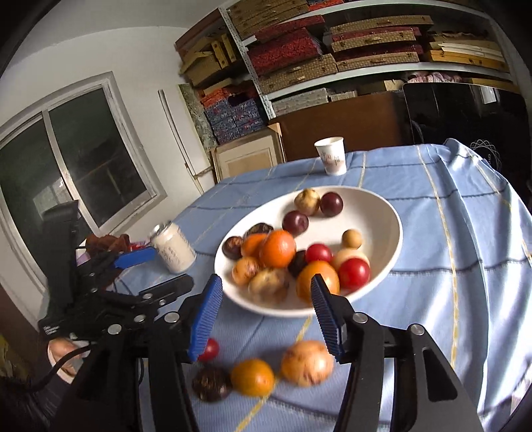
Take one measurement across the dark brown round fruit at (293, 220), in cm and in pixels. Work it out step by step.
Physical size ≈ 3.7 cm
Endpoints: (285, 215), (306, 230)
Size in pixels = √((306 - 285)² + (230 - 215)²) = 26 px
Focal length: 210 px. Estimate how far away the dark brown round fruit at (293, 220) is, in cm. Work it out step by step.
Distance from the camera = focal length × physical size / size in pixels = 210 × 3.7 / 26 = 29.9 cm
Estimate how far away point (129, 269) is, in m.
0.449
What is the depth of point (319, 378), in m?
0.123
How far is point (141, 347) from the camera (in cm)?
6.0
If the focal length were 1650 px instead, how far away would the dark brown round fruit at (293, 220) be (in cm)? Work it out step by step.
Distance from the camera = focal length × physical size / size in pixels = 1650 × 3.7 / 26 = 234.8 cm
